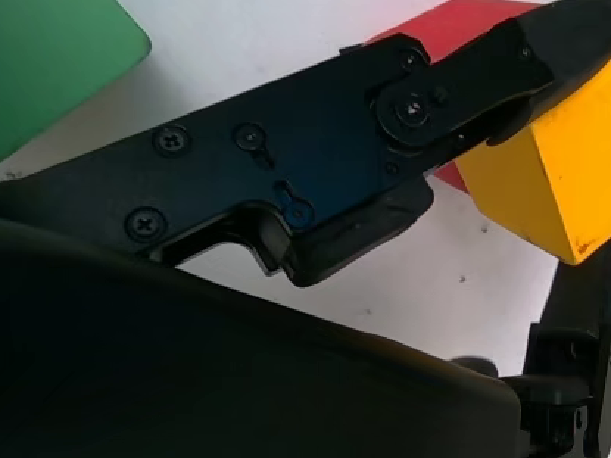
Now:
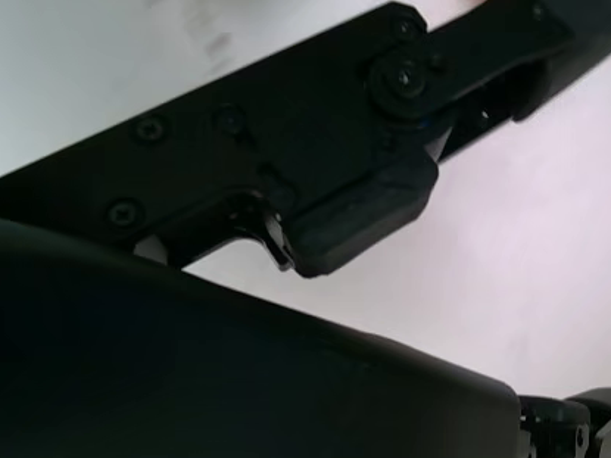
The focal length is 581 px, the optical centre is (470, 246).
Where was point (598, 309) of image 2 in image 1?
out of view
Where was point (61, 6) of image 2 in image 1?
out of view
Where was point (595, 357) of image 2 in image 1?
out of view
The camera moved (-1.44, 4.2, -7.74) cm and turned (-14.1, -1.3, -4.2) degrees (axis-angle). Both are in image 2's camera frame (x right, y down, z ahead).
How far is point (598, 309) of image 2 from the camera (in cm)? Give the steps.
Same point in image 1: out of view, so can't triangulate
Depth by eye ≈ 59.4 cm
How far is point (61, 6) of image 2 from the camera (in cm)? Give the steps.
Same point in image 1: out of view, so can't triangulate
Depth by eye ≈ 20.8 cm
